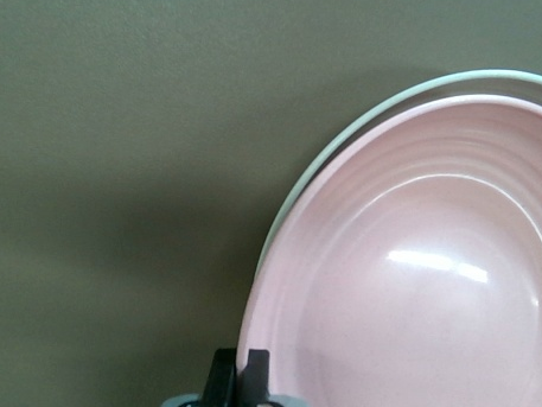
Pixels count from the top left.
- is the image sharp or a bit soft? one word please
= soft
- Guess how far the point at <503, 75> is from the lens. Answer in cm.
= 20.5
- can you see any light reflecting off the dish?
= yes, there's a bright glare on it
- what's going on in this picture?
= a pink dish sits on top of a pale green one on a plain olive-grey surface, with dark gripper fingertips at the bottom edge.
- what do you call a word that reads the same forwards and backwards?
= it's called a palindrome, like 'level'.
- How far away does the point at <135, 84> sit from the point where this was shot? Answer in cm.
= 17.5
- Let me know the depth of the pink plate at <456, 293>. Answer in cm.
= 18.9
